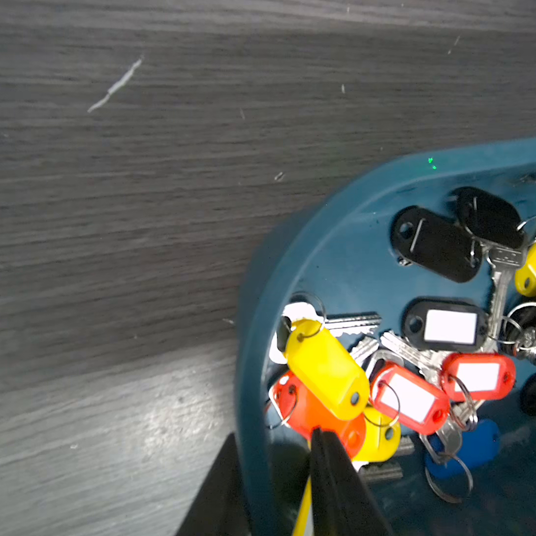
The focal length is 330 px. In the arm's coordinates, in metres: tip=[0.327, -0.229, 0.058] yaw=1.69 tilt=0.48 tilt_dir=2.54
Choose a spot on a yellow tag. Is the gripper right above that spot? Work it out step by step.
Yellow tag: at (324, 365)
Going straight down, the gripper lands at: (238, 389)
Error right in the picture ≈ 0.024 m
Error up in the picture ≈ 0.016 m
Picture right, in the arm's axes = (cos(yaw), sin(yaw)) = (cos(1.69), sin(1.69)) = (-0.119, 0.993)
Picture up, in the arm's axes = (-sin(yaw), cos(yaw)) = (-0.993, -0.119)
Move = error right × picture right + error up × picture up = 0.024 × (-0.119, 0.993) + 0.016 × (-0.993, -0.119) = (-0.019, 0.022) m
New position = tip + move = (0.327, -0.229) + (-0.019, 0.022) = (0.308, -0.207) m
Distance to move = √((-0.019)² + 0.022²) = 0.029 m
Lined up (within 0.02 m)? 0.029 ≥ 0.02, so no
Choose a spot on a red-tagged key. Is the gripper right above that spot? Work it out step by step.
Red-tagged key: at (403, 394)
Going straight down, the gripper lands at: (238, 389)
Error right in the picture ≈ 0.063 m
Error up in the picture ≈ -0.003 m
Picture right, in the arm's axes = (cos(yaw), sin(yaw)) = (cos(1.69), sin(1.69)) = (-0.119, 0.993)
Picture up, in the arm's axes = (-sin(yaw), cos(yaw)) = (-0.993, -0.119)
Move = error right × picture right + error up × picture up = 0.063 × (-0.119, 0.993) + (-0.003) × (-0.993, -0.119) = (-0.005, 0.063) m
New position = tip + move = (0.327, -0.229) + (-0.005, 0.063) = (0.322, -0.166) m
Distance to move = √((-0.005)² + 0.063²) = 0.063 m
Lined up (within 0.02 m)? 0.063 ≥ 0.02, so no
